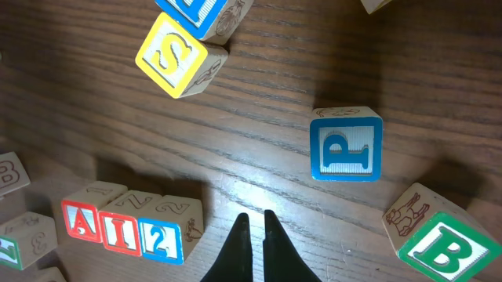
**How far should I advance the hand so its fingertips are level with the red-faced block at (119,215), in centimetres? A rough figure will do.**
Roughly 5 cm.

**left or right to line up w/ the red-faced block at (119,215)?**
Left.

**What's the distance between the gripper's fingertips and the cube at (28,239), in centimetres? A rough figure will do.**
Roughly 21 cm.

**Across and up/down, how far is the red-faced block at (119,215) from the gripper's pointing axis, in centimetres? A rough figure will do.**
8 cm to the left and 4 cm down.

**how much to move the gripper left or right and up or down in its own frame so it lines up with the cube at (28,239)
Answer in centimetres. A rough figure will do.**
18 cm to the left and 9 cm down.

